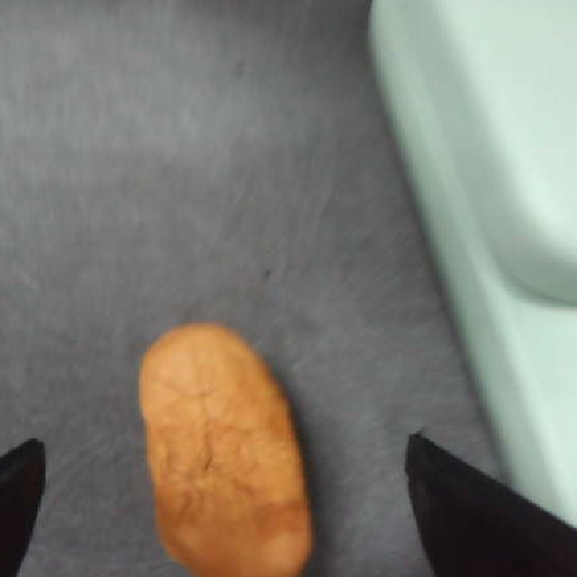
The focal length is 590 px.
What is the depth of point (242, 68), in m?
0.298
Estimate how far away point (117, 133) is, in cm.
27.9
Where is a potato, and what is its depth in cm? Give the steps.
Pixel: (222, 490)
Edge pixels: (150, 472), (300, 449)
Apparent size = sqrt((300 - 150)^2 + (472 - 449)^2) = 152 px
True size: about 5.0 cm
Distance from the camera = focal length * true size / apparent size = 590 * 5.0 / 152 = 19.4 cm
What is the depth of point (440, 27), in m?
0.212
